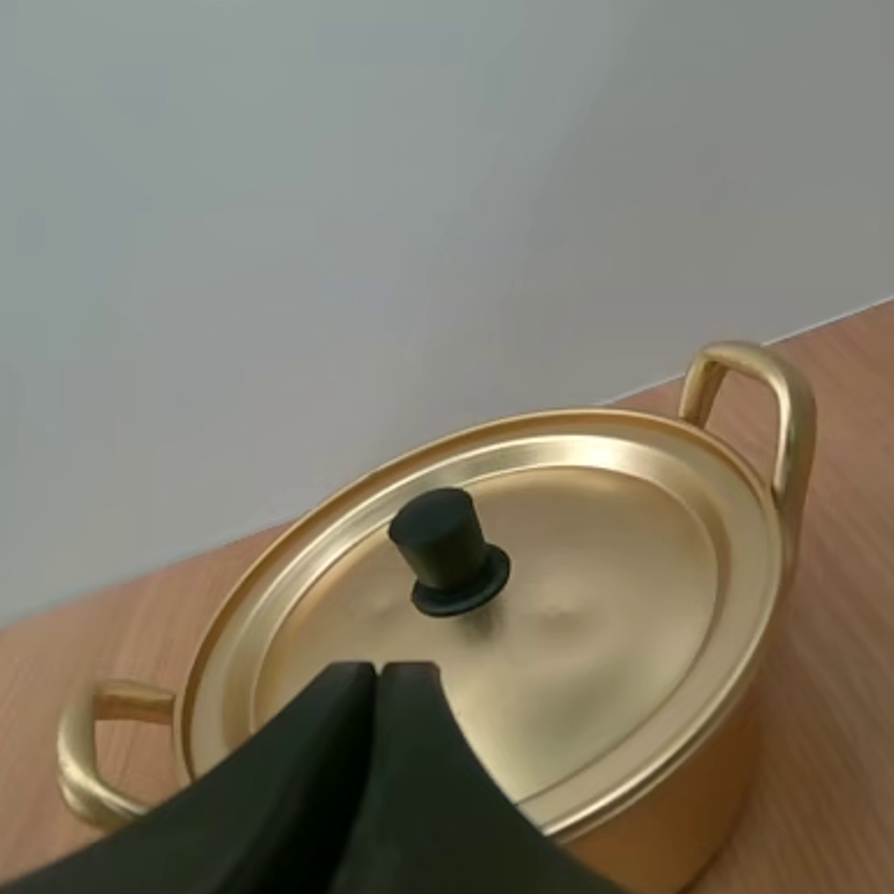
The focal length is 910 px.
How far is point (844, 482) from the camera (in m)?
0.329
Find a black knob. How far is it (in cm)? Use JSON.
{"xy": [448, 547], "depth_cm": 22.5}
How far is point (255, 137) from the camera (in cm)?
36.3
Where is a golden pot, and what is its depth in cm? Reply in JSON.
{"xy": [709, 809], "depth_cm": 21.2}
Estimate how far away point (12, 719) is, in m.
0.407
